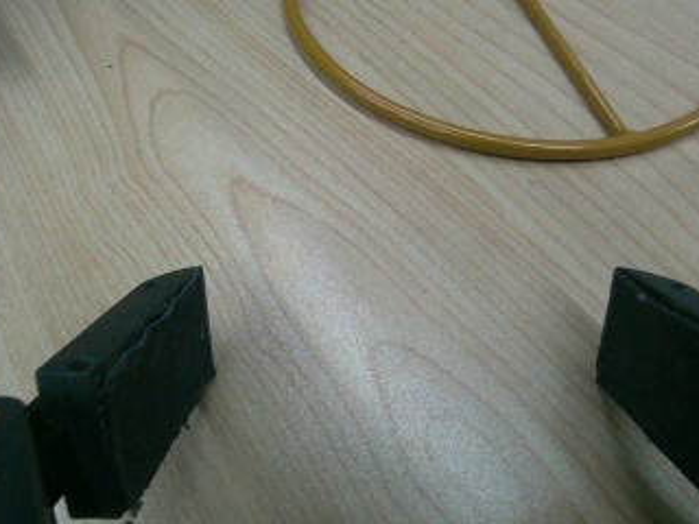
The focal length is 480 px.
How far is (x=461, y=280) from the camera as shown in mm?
110

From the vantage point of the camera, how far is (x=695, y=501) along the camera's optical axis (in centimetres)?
8.7

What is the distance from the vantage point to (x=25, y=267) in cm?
11.5

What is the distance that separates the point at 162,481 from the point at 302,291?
4.7 centimetres

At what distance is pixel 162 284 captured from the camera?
0.081 metres

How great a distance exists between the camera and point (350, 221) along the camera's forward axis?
119mm

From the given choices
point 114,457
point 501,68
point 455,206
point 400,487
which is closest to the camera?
point 114,457

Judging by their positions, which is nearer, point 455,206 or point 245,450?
point 245,450

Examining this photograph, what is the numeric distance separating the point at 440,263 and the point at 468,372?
2.7 centimetres

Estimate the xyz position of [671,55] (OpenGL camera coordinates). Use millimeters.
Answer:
(100, 64, -143)

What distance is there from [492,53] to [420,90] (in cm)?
2.9

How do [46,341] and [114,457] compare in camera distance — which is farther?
[46,341]

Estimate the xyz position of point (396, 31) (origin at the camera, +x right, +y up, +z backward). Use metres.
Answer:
(0.015, 0.075, -0.153)

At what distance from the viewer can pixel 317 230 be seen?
118 mm

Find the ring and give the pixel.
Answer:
(514,143)

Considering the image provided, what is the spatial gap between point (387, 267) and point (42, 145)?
0.338 ft

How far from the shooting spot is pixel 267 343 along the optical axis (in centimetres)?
10.5

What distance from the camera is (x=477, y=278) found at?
110 mm
